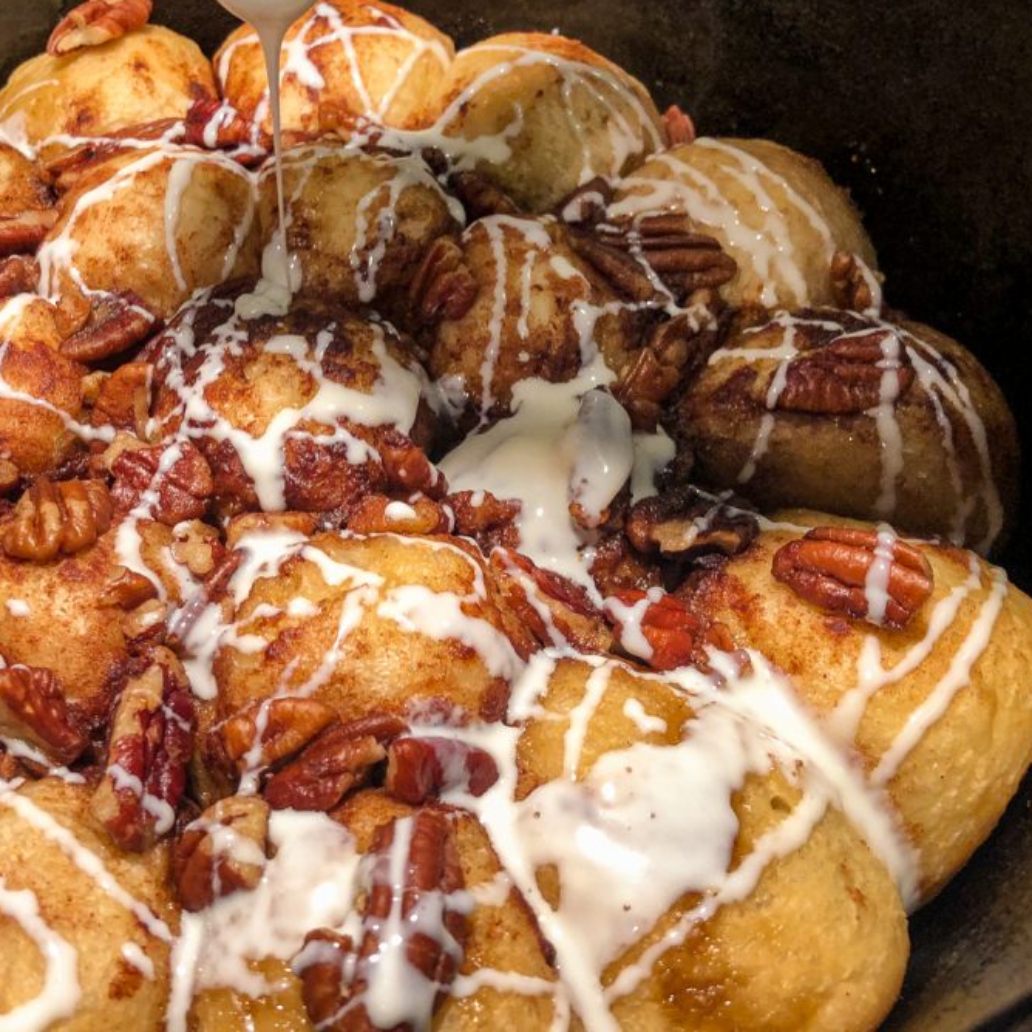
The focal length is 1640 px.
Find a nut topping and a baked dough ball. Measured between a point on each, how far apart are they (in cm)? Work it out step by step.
Nut topping: pixel (856, 573), depth ≈ 26.4 cm
Baked dough ball: pixel (907, 680), depth ≈ 25.9 cm
Gap in the image plane ≈ 1.7 cm
Depth gap = 26.4 - 25.9 = 0.5 cm
Total distance = √(gap in the image plane² + depth gap²) = √(1.7² + 0.5²) = 1.8 cm
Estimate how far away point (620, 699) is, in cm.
25.8
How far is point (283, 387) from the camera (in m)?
0.290
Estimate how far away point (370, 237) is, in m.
0.312
